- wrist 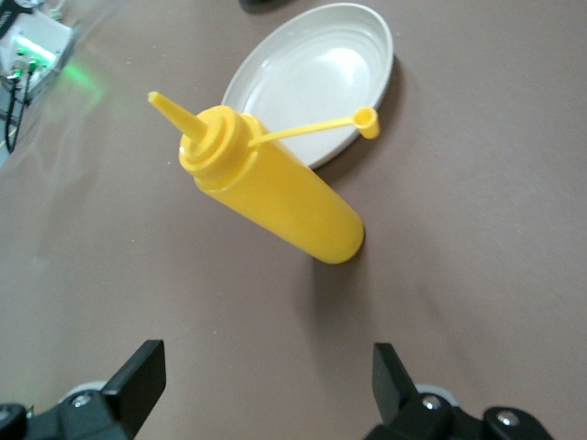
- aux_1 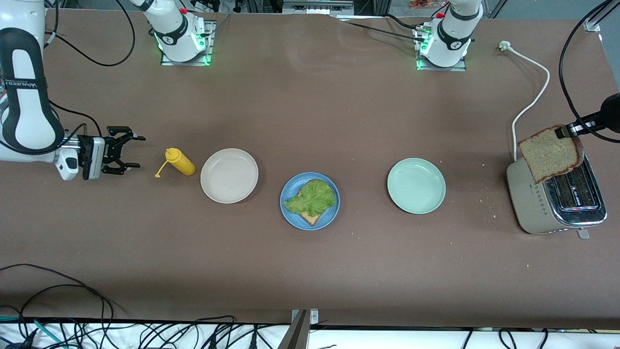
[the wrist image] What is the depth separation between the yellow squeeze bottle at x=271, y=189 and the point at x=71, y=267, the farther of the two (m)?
about 0.326 m
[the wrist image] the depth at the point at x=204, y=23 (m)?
about 0.561 m
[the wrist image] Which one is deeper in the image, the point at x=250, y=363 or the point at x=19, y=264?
the point at x=19, y=264
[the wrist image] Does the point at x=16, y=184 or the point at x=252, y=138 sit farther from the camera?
the point at x=16, y=184
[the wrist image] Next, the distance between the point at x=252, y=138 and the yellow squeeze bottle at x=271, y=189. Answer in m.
about 0.029 m
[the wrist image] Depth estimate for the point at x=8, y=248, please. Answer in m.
about 0.658 m
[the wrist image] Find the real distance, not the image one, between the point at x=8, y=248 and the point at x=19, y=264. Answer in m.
about 0.083 m
